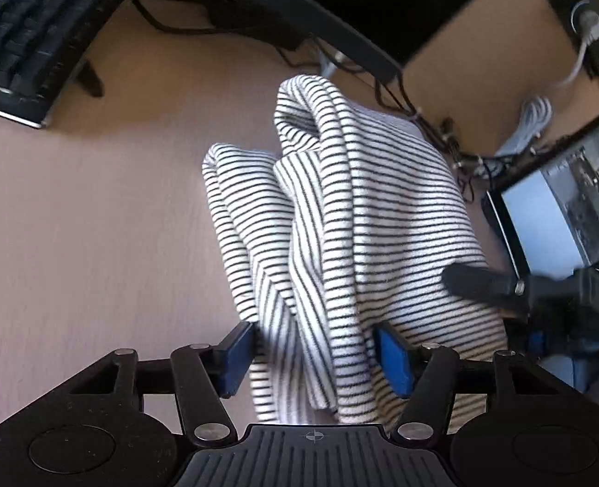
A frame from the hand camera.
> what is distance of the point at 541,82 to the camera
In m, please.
approximately 0.382 meters
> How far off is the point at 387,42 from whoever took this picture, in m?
approximately 0.182 meters
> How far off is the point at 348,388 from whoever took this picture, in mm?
approximately 125 millimeters
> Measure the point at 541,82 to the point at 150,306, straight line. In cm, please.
approximately 56.5 centimeters
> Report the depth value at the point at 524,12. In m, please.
approximately 0.299 meters
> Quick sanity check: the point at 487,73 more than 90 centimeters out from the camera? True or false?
false
